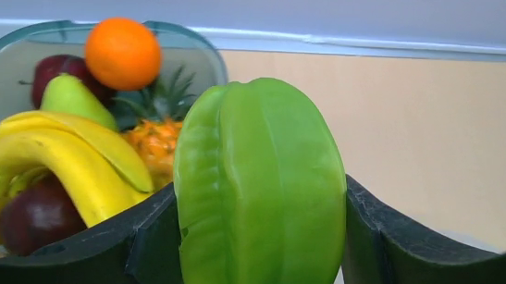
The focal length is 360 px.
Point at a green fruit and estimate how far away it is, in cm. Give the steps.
Location: (261, 179)
Endpoints: (180, 221), (344, 207)
Span in the image = √((344 - 180)² + (221 - 207)²) = 165 px
True span ≈ 5.1 cm
Depth = focal length × true span / span in the image = 360 × 5.1 / 165 = 11.1 cm
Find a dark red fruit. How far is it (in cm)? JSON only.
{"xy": [41, 217], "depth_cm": 26.5}
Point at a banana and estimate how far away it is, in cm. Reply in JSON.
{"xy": [104, 140], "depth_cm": 27.8}
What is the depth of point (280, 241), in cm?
10.4
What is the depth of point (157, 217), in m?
0.097
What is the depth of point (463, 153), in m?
0.522
